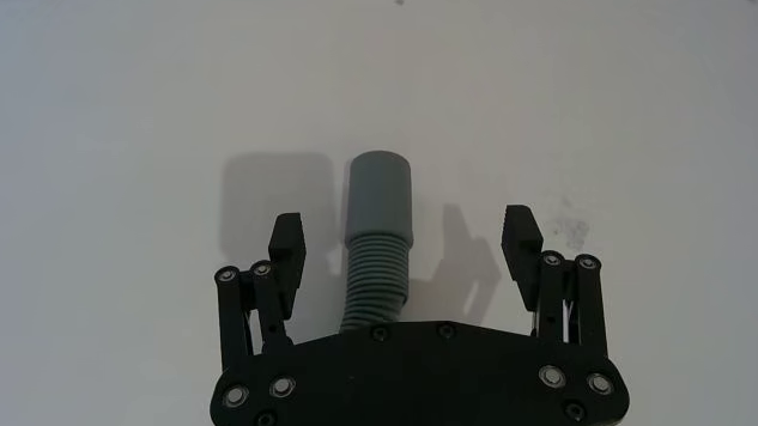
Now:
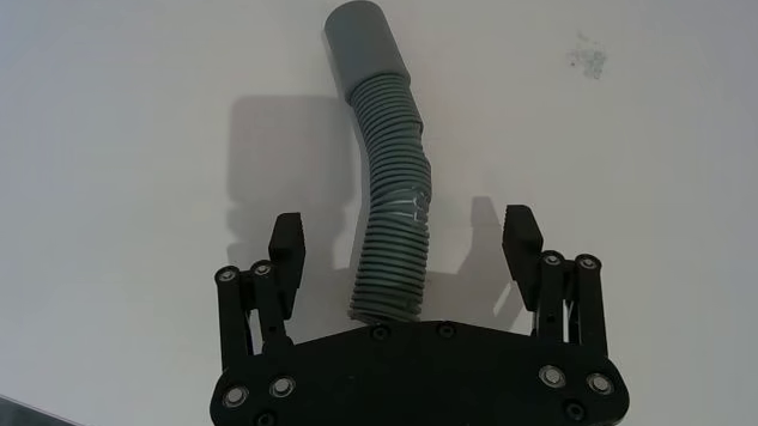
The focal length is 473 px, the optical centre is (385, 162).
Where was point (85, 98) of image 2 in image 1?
[56, 214]
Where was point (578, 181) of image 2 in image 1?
hidden
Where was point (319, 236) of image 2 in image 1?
hidden
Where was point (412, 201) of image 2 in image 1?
hidden
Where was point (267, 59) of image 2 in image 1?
[248, 194]
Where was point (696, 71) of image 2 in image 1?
[678, 256]
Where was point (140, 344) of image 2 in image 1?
out of view
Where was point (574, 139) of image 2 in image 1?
hidden
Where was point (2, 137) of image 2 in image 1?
out of view
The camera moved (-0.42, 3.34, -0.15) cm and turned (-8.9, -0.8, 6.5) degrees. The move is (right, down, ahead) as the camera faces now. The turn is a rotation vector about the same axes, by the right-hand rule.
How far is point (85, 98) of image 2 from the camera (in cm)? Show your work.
Same point in image 1: (56, 214)
Lens distortion: small
With the camera's turn undone = (56, 214) rotated by (8.9, 0.8, -6.5) degrees = (73, 176)
Disparity in y = 176 − 98 = 78 px
Pixels from centre = 176 − 162 = 14 px
Depth = (focal length × move down − pixels from centre × move ahead) / disparity = (473 × 3.34 − 14 × (-0.15)) / 78 = (1579.82 − (-2.1)) / 78 = 1581.92 / 78 = 20.3 cm
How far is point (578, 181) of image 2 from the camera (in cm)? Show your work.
Same point in image 1: hidden, so can't triangulate
Estimated depth ≈ 18.4 cm
